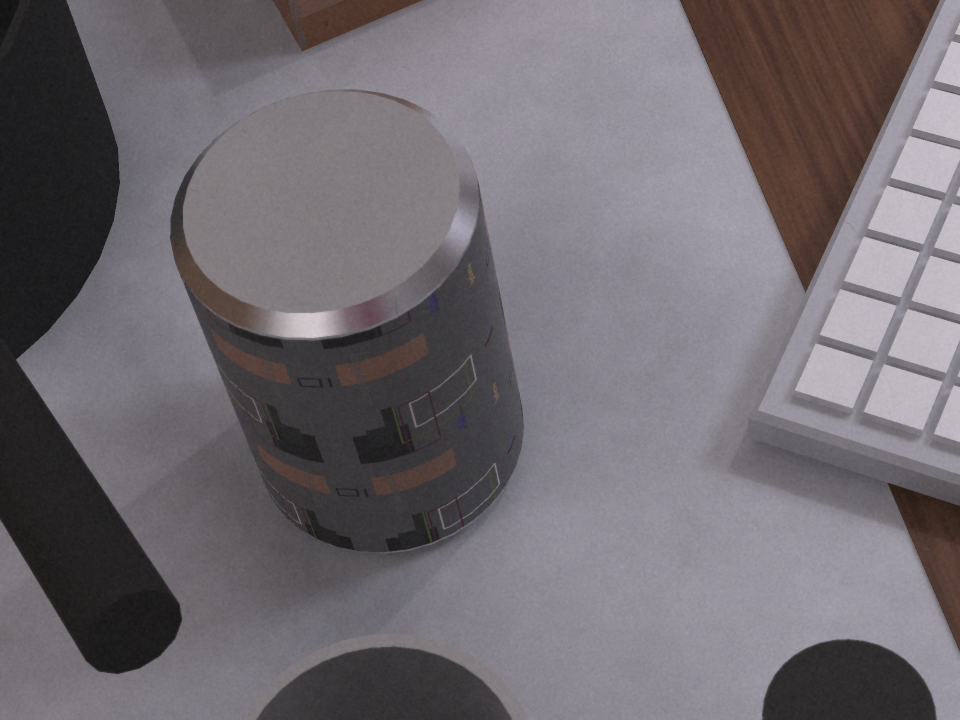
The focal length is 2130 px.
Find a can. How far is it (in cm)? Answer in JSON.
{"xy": [354, 316], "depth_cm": 48.1}
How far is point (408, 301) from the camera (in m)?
0.483
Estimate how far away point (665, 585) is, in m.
0.555
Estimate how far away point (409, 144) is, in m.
0.505
